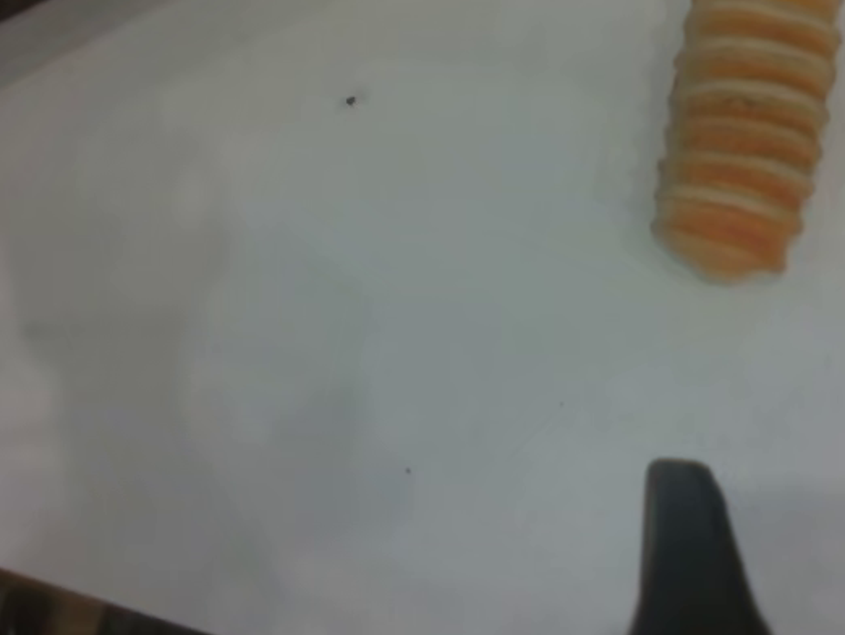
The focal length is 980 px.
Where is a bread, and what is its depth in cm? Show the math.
Pixel: (755, 67)
Endpoints: (672, 94), (826, 120)
Size in the image = sqrt((826 - 672)^2 + (120 - 94)^2) = 156 px
Actual size ≈ 6.3 cm
Depth = focal length * actual size / size in the image = 980 * 6.3 / 156 = 39.6 cm
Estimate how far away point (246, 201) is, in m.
0.460
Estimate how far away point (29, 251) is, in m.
0.471
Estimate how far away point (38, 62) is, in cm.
49.4
